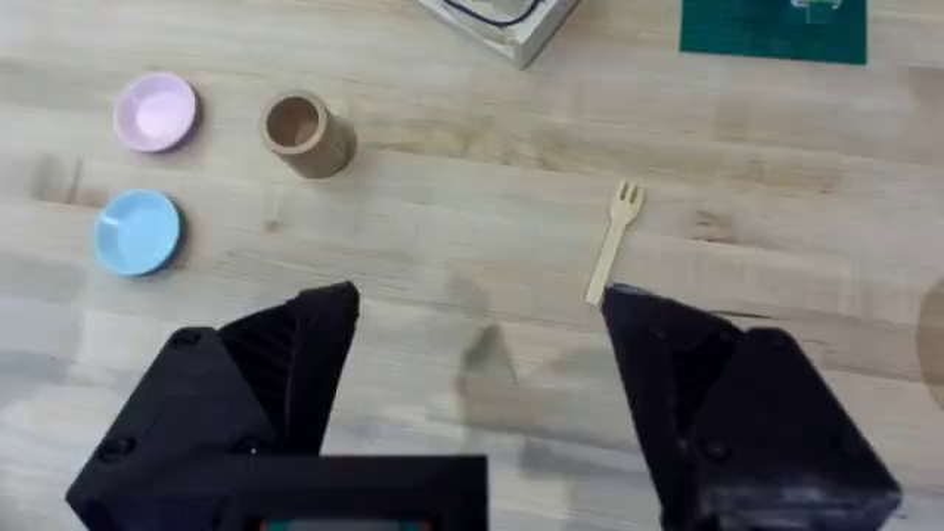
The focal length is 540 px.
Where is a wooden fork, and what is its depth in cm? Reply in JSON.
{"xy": [609, 238], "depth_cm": 45.8}
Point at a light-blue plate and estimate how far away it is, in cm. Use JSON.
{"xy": [137, 232], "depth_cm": 48.8}
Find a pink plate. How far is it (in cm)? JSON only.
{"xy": [154, 112], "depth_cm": 51.1}
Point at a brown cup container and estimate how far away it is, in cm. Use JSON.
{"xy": [303, 130], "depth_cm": 47.4}
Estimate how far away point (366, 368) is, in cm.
45.4
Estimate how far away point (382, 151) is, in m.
0.492
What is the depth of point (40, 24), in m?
0.544
